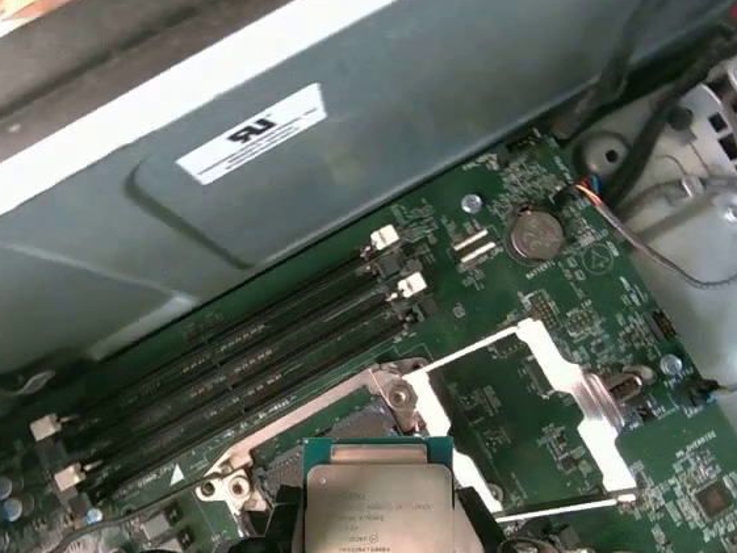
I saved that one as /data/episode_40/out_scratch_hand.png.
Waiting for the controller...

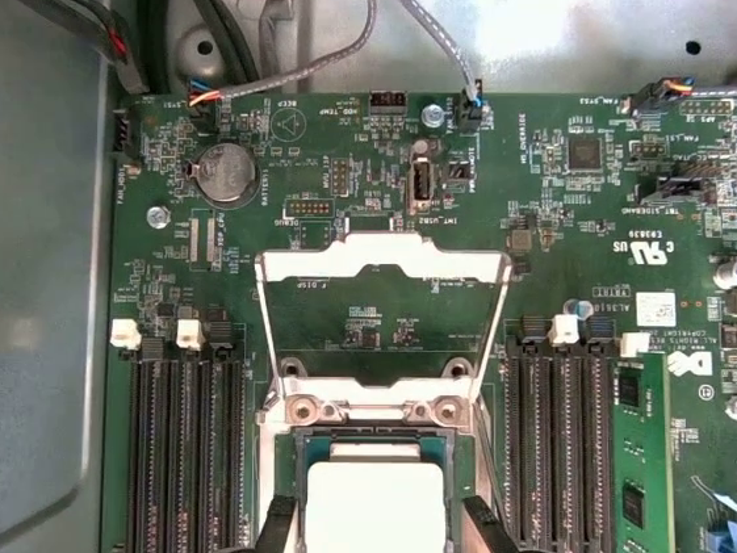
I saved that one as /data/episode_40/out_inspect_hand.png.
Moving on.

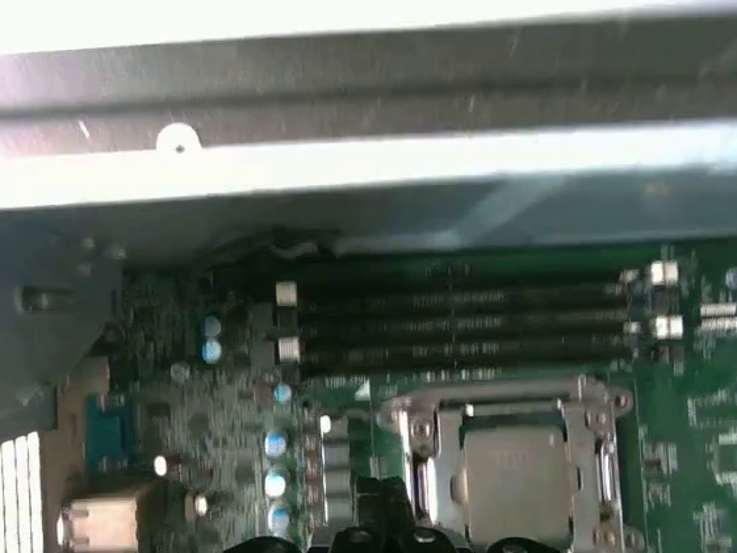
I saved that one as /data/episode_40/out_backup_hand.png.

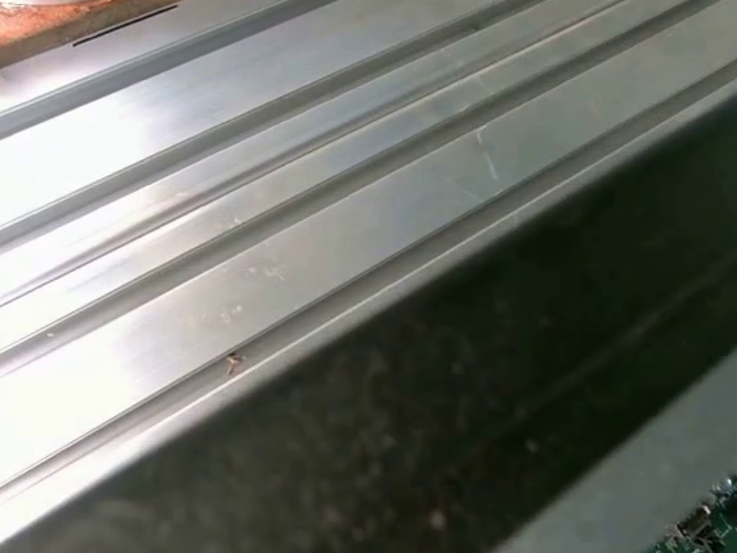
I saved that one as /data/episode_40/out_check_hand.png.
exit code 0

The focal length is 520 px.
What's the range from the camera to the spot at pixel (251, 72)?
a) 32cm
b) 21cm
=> b
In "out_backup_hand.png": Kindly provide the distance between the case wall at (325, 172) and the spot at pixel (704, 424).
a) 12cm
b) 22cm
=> b
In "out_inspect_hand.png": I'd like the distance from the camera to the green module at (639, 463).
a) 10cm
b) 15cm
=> b
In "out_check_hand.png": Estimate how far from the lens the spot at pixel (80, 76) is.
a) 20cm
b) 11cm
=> a
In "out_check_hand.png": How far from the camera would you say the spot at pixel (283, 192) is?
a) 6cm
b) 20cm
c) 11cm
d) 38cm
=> b
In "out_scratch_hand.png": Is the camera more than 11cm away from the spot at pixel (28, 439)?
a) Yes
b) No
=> a
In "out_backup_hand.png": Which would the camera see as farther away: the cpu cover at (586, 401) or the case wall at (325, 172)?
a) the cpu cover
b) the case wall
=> a
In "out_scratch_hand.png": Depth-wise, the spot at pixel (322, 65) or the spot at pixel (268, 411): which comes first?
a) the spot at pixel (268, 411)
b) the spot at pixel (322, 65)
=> b
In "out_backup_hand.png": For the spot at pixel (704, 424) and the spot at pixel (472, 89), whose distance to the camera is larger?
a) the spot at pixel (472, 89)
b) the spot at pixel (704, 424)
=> b
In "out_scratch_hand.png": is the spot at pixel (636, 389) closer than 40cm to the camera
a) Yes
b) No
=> a
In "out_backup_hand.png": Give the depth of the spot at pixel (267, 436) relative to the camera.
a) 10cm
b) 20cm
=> b
